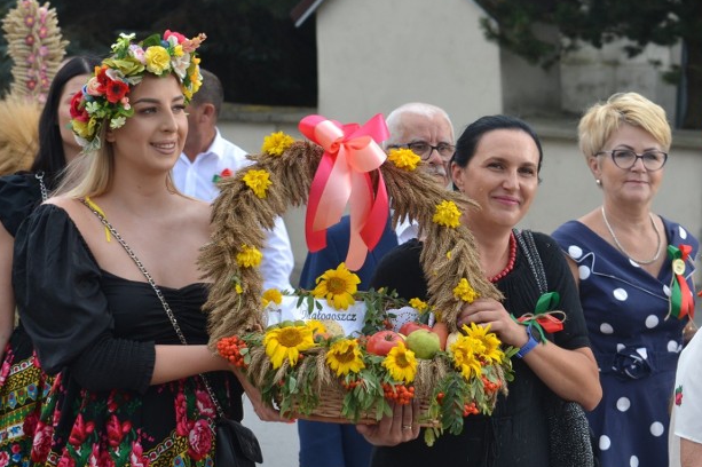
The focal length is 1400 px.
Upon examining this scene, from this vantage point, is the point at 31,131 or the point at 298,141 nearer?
the point at 298,141

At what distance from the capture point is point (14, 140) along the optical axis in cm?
702

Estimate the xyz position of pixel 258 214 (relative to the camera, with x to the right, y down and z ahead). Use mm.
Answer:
(-236, -48, 3560)

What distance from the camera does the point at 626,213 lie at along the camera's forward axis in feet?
16.0

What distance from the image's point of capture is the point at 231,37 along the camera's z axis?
57.9 feet

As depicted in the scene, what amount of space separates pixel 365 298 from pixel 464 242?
295 millimetres

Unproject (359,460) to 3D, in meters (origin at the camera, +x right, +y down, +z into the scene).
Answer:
(0.03, 0.74, 4.55)

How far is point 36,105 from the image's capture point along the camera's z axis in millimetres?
7475

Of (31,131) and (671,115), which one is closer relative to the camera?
(31,131)

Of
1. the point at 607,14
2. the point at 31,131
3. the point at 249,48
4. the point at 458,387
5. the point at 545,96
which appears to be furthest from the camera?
the point at 249,48

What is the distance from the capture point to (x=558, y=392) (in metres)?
3.72

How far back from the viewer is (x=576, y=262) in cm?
469

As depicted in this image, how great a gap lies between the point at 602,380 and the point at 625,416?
0.49ft

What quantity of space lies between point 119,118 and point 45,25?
495 centimetres

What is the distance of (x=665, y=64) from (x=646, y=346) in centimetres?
1097

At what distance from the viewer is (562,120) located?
1456 centimetres

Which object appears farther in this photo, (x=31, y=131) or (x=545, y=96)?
(x=545, y=96)

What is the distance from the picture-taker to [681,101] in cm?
1459

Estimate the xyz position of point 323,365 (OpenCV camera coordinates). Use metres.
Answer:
(-0.06, 0.31, 3.29)

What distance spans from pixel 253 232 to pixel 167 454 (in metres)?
0.60

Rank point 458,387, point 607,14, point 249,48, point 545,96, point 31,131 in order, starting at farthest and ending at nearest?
point 249,48 → point 545,96 → point 607,14 → point 31,131 → point 458,387

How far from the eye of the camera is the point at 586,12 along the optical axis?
13.0m

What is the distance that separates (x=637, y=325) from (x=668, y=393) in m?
0.26
